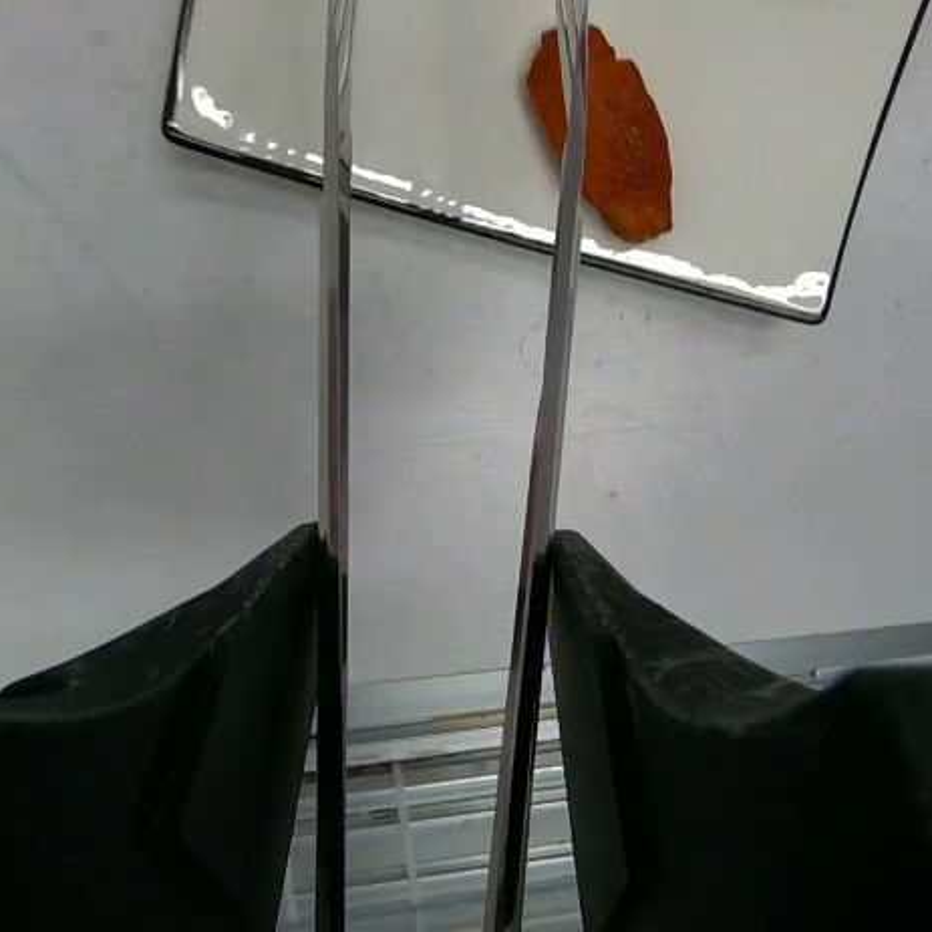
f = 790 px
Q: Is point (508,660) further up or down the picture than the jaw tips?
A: Down
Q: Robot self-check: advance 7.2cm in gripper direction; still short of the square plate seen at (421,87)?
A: Yes
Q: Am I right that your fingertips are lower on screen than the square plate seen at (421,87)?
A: Yes
